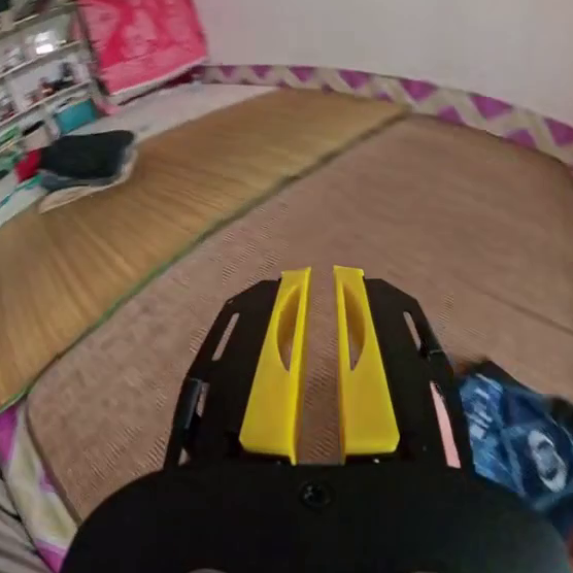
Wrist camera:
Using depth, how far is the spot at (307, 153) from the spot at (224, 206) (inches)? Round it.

15 inches.

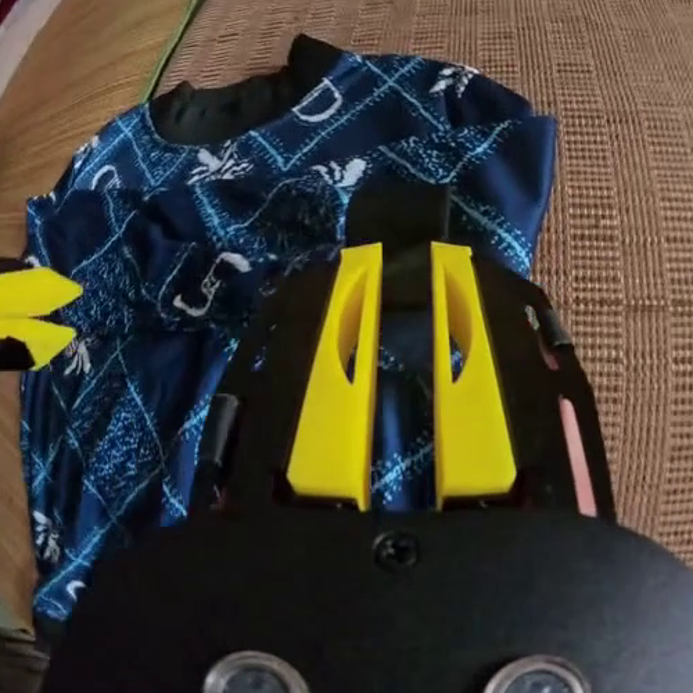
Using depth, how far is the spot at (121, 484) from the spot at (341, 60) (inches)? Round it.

15 inches.

